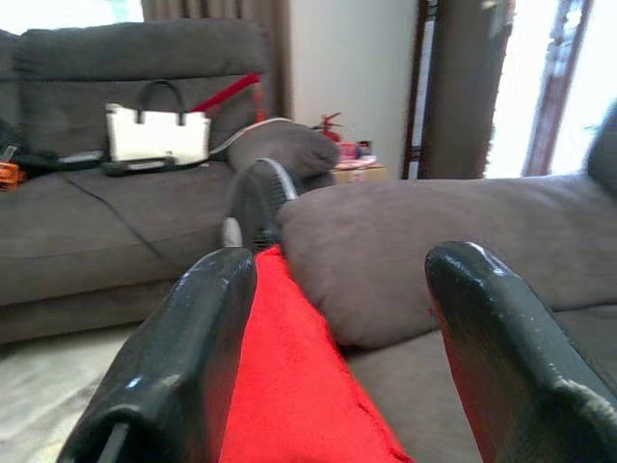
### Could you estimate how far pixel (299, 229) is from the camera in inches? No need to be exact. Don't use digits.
Twenty-two inches

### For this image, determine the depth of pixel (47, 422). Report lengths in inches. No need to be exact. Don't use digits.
Thirty-four inches

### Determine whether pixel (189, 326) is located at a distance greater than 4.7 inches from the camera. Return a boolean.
False

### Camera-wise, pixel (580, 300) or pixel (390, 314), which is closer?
Pixel (390, 314)

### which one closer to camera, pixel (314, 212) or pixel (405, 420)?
Pixel (405, 420)

